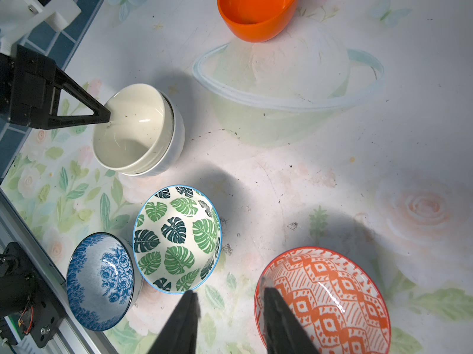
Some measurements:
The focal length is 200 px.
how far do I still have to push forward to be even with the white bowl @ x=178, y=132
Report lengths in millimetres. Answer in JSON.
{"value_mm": 203}

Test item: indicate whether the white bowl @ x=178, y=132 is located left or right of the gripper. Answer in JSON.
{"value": "left"}

